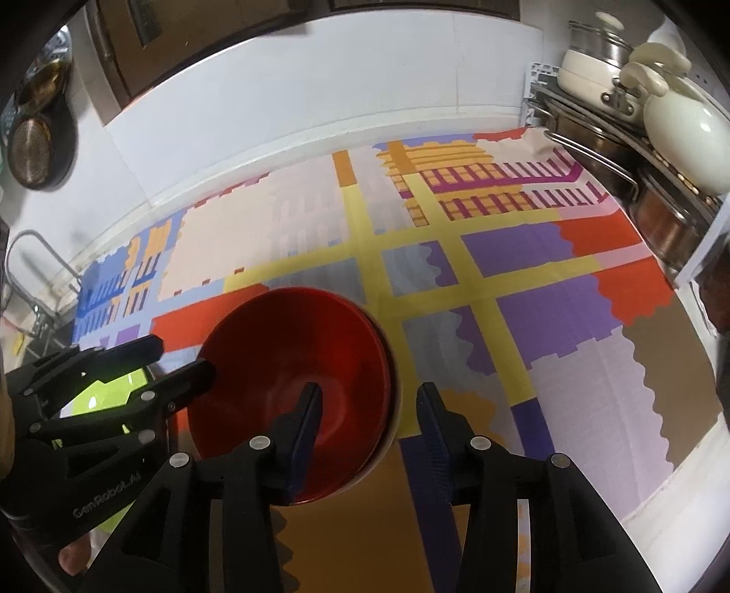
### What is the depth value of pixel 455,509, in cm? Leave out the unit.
14.7

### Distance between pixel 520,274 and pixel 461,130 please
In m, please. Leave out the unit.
0.306

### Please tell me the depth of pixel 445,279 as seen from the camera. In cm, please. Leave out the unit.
24.4

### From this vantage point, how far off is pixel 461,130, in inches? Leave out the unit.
14.9

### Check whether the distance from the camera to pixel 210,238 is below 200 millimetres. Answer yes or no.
no

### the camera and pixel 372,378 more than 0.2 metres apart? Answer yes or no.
no

